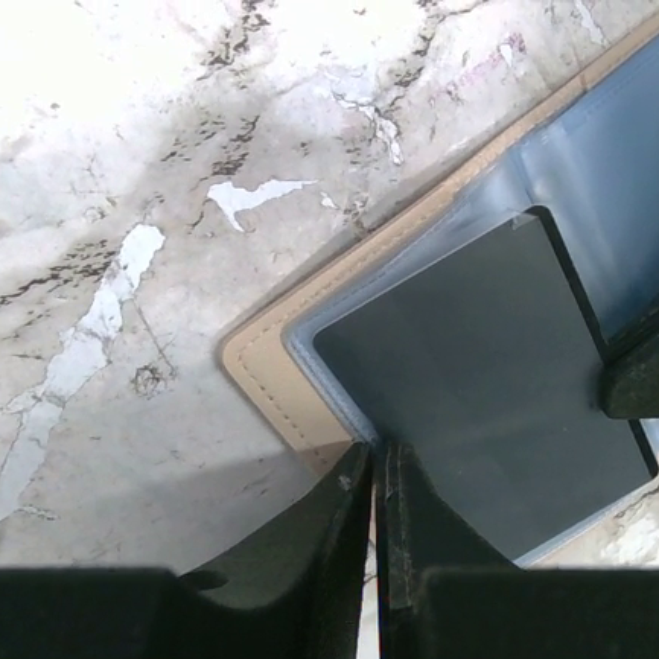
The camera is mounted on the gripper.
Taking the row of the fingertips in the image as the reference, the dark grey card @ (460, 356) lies above it.
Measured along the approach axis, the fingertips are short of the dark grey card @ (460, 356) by 1.5 centimeters.
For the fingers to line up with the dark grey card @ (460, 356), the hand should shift 1.9 centimeters right.
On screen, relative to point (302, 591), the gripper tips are higher.
